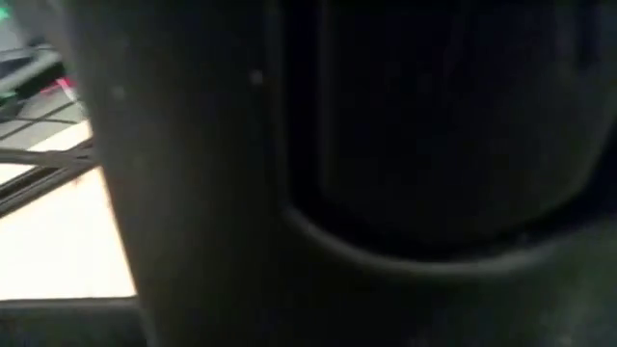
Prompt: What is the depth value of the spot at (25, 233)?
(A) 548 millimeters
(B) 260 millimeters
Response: A

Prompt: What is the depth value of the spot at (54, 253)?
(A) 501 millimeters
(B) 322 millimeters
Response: A

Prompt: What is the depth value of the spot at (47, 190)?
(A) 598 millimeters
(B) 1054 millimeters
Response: A

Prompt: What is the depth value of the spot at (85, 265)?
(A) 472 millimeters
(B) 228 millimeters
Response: A

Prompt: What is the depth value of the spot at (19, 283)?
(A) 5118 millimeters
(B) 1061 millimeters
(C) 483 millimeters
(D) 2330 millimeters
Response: C

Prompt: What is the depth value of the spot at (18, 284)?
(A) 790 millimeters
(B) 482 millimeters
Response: B

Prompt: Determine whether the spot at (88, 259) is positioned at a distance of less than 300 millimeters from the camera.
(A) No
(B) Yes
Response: A

